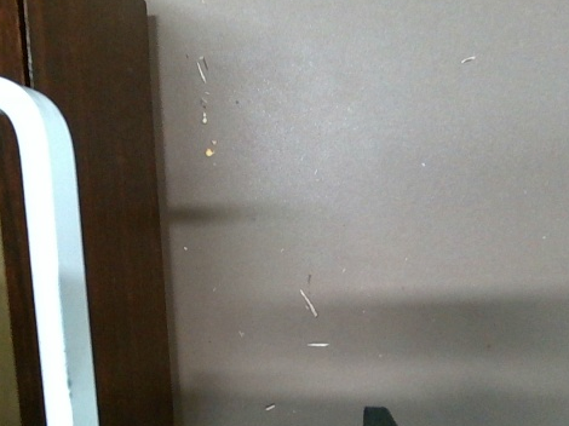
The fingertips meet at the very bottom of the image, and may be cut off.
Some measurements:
The alignment correction needed for the white handle in the gripper frame is 41 millimeters left and 84 millimeters up.
